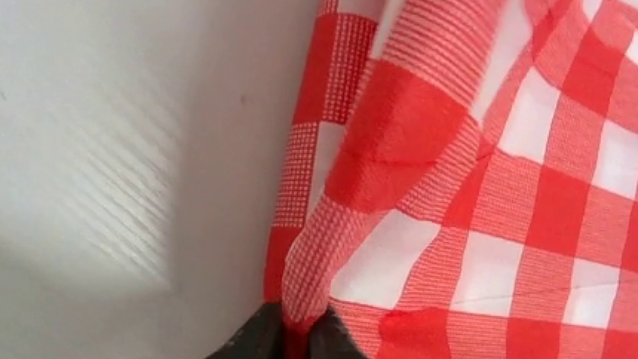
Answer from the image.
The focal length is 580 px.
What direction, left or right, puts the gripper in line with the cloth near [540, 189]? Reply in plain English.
To bring the tool in line with the cloth near [540, 189], nudge it right.
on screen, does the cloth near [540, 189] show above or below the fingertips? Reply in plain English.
In the image, the cloth near [540, 189] is above the fingertips.
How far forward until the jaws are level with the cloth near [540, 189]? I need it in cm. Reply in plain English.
Only counting the approach direction, the cloth near [540, 189] is forward of the fingertip plane by 7.0 centimeters.
